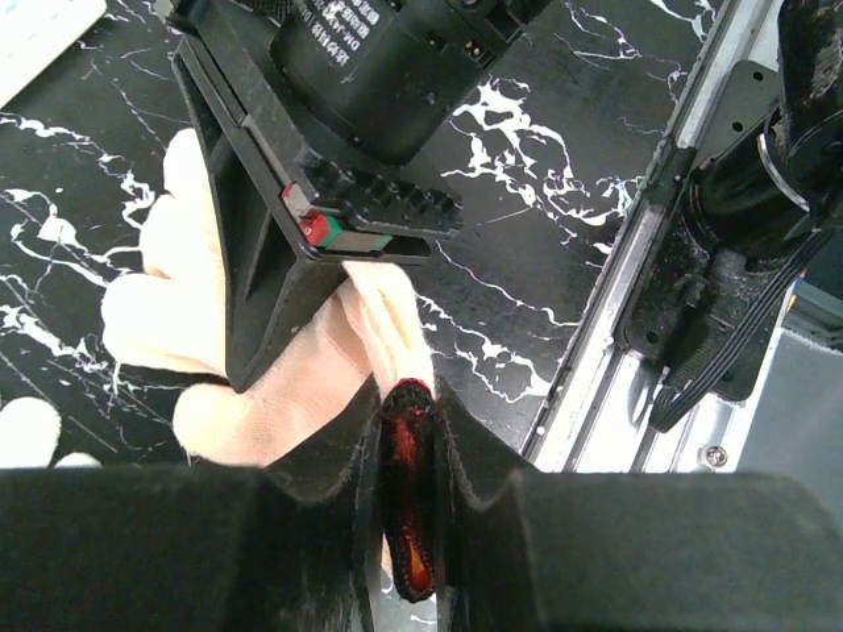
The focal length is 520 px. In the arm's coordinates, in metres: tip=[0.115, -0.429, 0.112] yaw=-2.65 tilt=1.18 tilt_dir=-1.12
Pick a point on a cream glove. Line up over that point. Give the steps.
Cream glove: at (165, 312)
Where the gripper would land: (408, 385)
Gap right in the image ~ -0.096 m
Gap up in the image ~ 0.039 m
Image right, in the arm's axes = (cos(yaw), sin(yaw)) = (cos(-2.65), sin(-2.65)) = (-0.882, -0.472)
Image up, in the arm's axes = (-sin(yaw), cos(yaw)) = (0.472, -0.882)
Move = gap right * image right + gap up * image up = -0.096 * (-0.882, -0.472) + 0.039 * (0.472, -0.882) = (0.103, 0.011) m
Target = tip + move = (0.115, -0.429) + (0.103, 0.011) = (0.218, -0.418) m
Length of the move = sqrt(0.103**2 + 0.011**2) = 0.104 m
Lined up before the move (within 0.02 m)? 0.104 >= 0.02, so no
